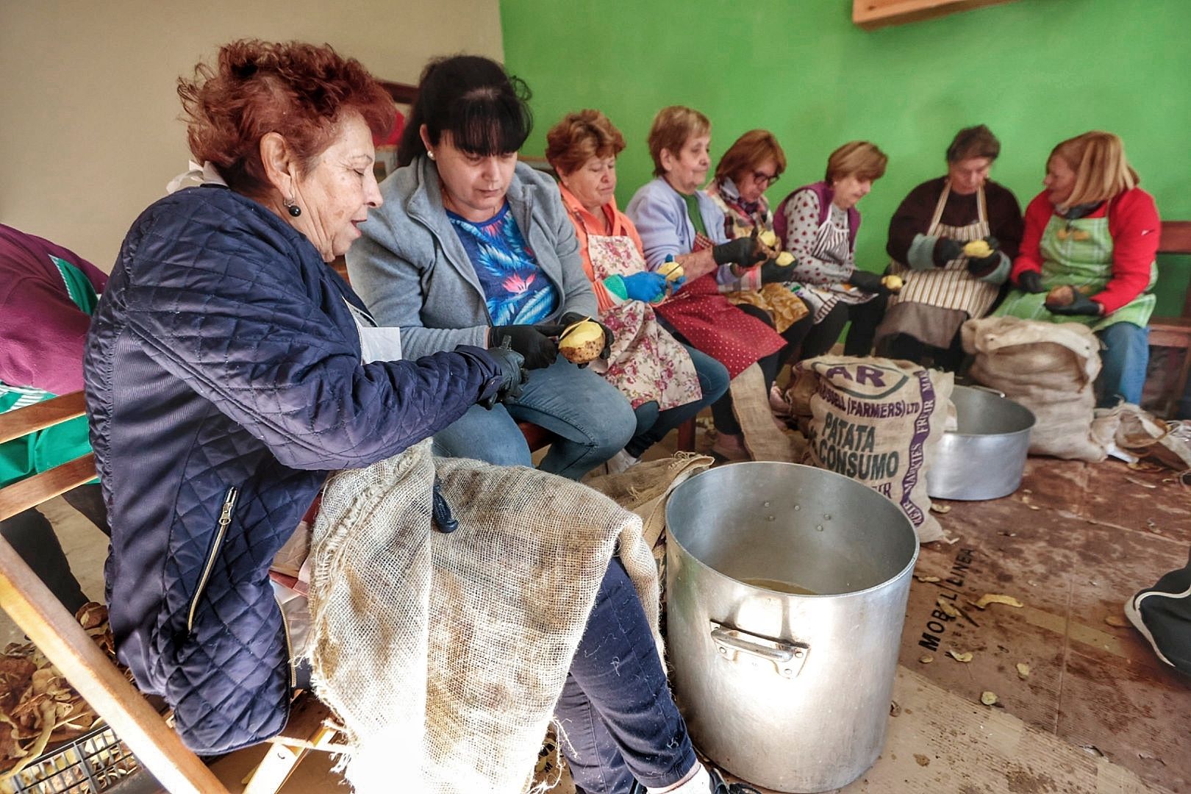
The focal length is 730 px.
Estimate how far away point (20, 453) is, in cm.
117.6
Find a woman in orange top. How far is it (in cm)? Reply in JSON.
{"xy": [628, 290], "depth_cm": 203.7}
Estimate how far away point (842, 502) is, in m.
1.429
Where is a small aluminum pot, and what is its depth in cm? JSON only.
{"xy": [981, 448], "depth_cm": 194.1}
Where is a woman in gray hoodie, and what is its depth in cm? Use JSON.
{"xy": [487, 267], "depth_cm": 158.1}
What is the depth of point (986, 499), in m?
2.022
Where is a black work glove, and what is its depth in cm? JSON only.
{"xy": [529, 342], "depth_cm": 147.7}
